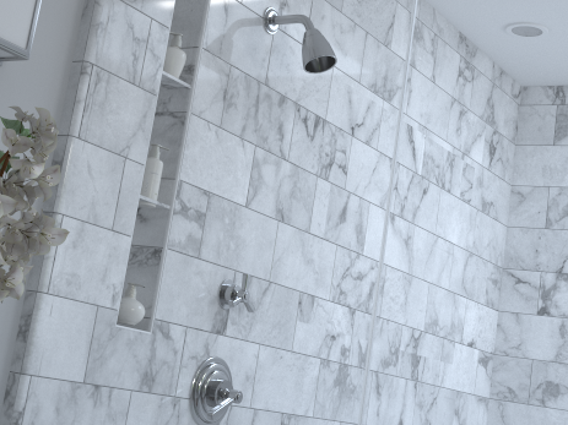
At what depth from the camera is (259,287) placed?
5373 mm

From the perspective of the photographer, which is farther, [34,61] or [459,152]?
[459,152]

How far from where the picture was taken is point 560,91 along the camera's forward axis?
6.83 metres

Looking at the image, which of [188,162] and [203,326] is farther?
[188,162]

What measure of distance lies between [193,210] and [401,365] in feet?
4.27

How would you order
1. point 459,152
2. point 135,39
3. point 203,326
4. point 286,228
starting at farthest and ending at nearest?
1. point 459,152
2. point 135,39
3. point 286,228
4. point 203,326

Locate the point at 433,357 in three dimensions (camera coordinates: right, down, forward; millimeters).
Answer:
(763, 739, 5762)

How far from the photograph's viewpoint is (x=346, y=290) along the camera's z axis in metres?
5.58

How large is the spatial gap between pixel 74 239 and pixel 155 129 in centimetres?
83

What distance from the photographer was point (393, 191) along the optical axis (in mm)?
6009

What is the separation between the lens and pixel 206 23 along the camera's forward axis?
609 cm

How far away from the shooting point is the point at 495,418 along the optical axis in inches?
233

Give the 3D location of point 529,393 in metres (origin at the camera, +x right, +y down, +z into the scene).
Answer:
(1.27, 0.94, 5.91)

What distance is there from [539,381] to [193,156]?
7.11 ft

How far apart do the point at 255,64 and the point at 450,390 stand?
6.63 ft

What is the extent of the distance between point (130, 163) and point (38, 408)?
1.38 m

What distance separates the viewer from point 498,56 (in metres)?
6.80

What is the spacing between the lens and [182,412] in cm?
493

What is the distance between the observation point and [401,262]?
5.85 meters

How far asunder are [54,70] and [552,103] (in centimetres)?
509

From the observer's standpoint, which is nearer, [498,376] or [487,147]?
[498,376]

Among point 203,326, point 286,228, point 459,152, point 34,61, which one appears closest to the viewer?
point 34,61

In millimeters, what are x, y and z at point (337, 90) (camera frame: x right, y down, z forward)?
(301, -690, 6118)
